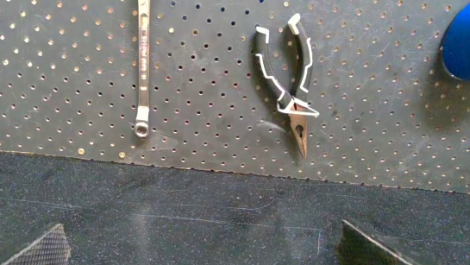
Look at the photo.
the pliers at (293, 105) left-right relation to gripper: Right
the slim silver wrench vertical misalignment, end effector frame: 4.7 cm up
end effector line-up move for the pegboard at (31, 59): 19.5 cm left, 1.2 cm up
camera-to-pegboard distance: 30.5 cm
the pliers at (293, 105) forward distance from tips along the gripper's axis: 22.9 cm
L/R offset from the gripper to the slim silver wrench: 6.8 cm left
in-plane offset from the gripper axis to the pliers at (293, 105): 9.5 cm right, 3.5 cm down
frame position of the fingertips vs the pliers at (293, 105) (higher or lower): Lower
